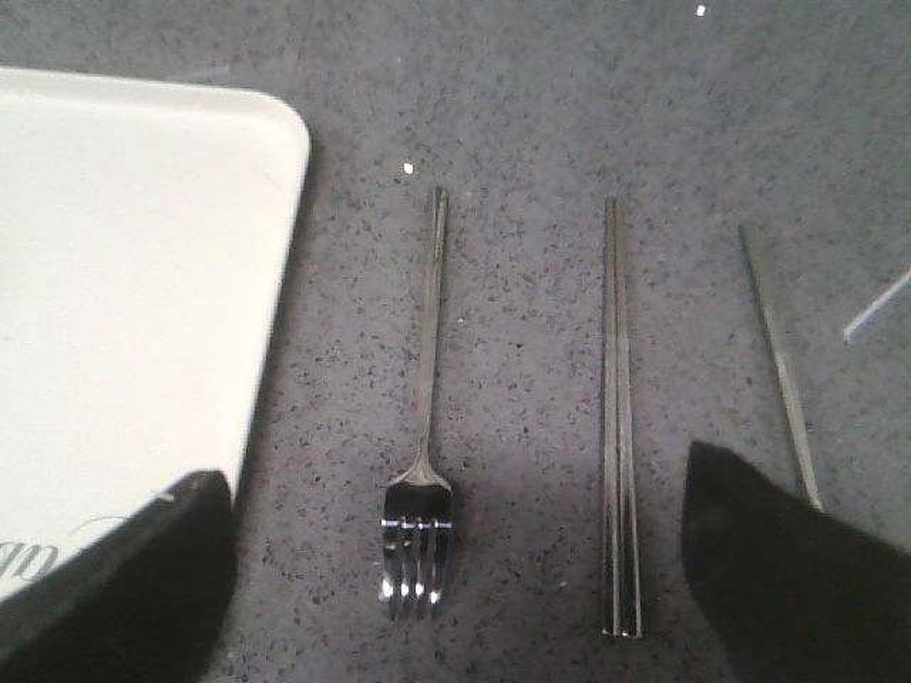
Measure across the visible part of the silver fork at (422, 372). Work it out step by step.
Real size ≈ 15.2 cm
Endpoints: (414, 604), (427, 235)
Size in pixels = √((427 - 414)² + (604 - 235)²) = 369 px
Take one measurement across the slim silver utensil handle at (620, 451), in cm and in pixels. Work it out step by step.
Real size ≈ 18.5 cm
Endpoints: (619, 201), (622, 635)
Size in pixels = √((622 - 619)² + (635 - 201)²) = 434 px
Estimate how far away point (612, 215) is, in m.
0.32
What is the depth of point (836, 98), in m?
0.37
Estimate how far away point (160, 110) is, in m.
0.33
